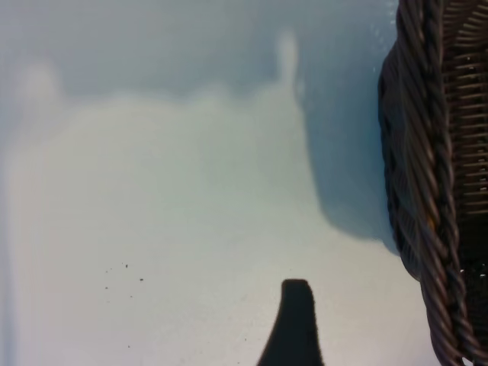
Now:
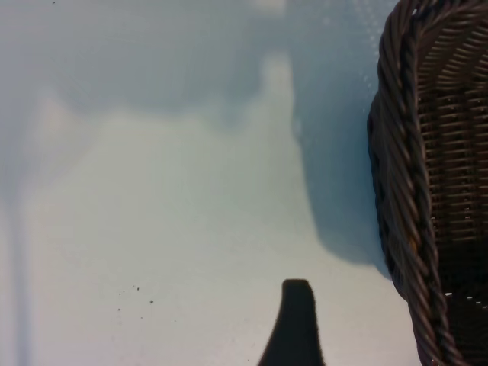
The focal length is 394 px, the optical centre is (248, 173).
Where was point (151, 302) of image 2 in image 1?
[141, 279]
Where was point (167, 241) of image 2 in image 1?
[157, 215]
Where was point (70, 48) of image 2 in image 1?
out of view
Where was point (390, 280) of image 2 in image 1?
[398, 256]
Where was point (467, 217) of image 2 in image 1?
[483, 189]
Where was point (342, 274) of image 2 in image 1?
[346, 248]
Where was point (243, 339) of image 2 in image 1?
[240, 317]
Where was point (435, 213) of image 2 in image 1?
[448, 184]
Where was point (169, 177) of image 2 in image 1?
[158, 145]
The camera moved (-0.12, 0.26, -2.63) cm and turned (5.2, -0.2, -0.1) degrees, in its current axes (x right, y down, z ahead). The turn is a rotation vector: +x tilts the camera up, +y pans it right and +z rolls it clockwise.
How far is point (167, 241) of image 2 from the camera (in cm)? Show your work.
In image 1: (157, 215)
Lens distortion: small
Corrected for the turn = (157, 215) rotated by (-5.2, 0.2, 0.1) degrees = (157, 251)
Shift in x = 157 - 167 = -10 px
Pixels from centre = 157 - 248 = -91 px
Depth = (focal length · move right - pixels from centre · move ahead) / shift = (394 · (-0.12) - (-91) · (-2.63)) / (-10) = (-47.28 - 239.33) / (-10) = -286.61 / (-10) = 28.7 cm
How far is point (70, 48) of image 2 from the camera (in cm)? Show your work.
In image 1: out of view, so can't triangulate
Depth by eye ≈ 28.4 cm
